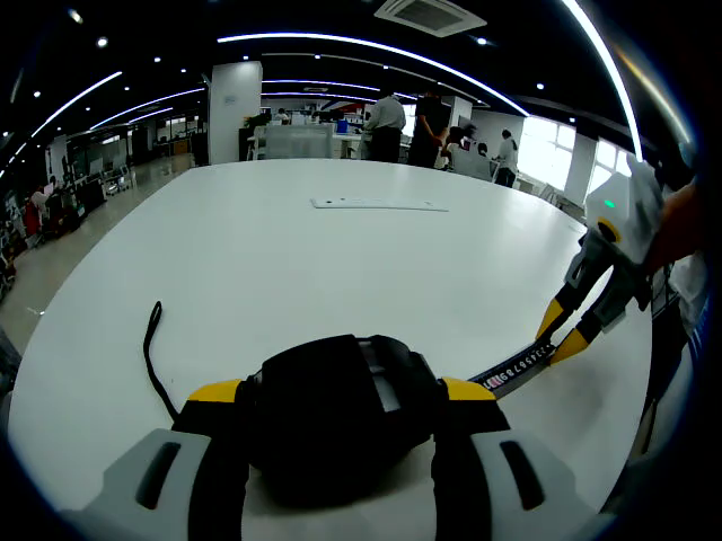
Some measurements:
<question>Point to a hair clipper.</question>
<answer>not in frame</answer>
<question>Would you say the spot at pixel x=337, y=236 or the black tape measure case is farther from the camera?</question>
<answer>the spot at pixel x=337, y=236</answer>
